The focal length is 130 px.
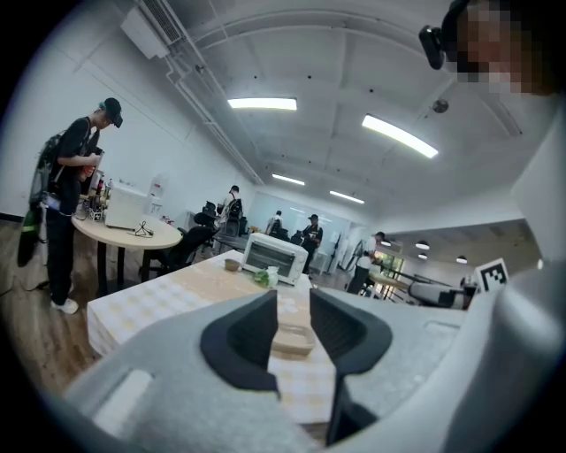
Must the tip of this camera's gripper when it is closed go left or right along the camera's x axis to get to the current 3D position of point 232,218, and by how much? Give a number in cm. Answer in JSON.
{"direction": "left", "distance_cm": 129.3}

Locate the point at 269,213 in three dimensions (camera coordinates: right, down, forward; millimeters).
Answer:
(-827, -446, 5553)

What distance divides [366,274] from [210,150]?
4996 millimetres

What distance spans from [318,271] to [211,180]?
15.184ft

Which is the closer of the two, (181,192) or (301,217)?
(181,192)

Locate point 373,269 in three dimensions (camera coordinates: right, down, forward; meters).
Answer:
(1.977, 1.059, 2.739)

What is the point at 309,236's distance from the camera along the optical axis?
10.486 ft

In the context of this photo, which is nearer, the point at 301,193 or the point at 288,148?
the point at 288,148

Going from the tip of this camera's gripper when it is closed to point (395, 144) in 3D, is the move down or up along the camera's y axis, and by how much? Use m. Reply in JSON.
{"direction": "up", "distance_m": 1.933}

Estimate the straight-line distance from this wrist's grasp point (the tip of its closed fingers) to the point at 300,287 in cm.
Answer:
92.7

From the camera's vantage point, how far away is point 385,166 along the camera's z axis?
129.50 inches

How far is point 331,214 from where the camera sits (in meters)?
5.27

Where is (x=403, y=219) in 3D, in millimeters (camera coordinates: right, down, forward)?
(3637, -139, 3482)

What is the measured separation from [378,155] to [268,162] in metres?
3.96

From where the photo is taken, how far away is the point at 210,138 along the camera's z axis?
293.6 cm

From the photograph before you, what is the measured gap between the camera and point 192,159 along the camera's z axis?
8.879 feet

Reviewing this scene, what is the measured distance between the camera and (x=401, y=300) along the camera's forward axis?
2.35 metres

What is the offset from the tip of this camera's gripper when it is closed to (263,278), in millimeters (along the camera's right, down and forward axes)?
(-171, 288, 690)

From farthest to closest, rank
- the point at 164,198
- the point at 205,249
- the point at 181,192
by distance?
the point at 205,249 → the point at 181,192 → the point at 164,198

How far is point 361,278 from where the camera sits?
256.9cm

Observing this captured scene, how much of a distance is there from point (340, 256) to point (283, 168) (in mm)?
4285

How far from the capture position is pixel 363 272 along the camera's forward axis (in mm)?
2552

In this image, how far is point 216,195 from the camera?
154.67 inches

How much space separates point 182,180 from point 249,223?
3.23 meters

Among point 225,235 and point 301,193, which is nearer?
point 225,235

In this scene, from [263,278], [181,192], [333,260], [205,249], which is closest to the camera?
[263,278]

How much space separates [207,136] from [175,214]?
217.8 cm
